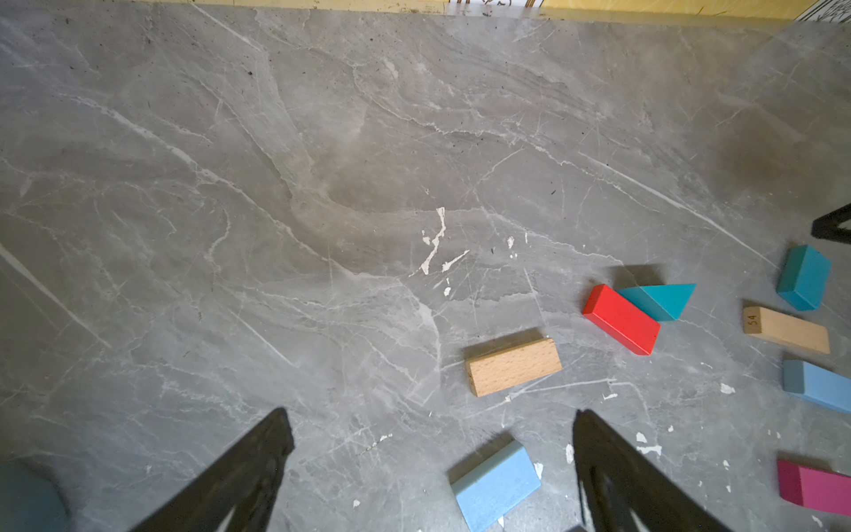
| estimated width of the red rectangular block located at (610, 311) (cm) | 3.2 |
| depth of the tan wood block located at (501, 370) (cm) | 23.1 |
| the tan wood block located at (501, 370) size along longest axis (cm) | 7.5 |
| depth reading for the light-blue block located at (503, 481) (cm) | 21.2 |
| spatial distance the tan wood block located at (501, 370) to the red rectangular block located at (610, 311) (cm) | 10.9 |
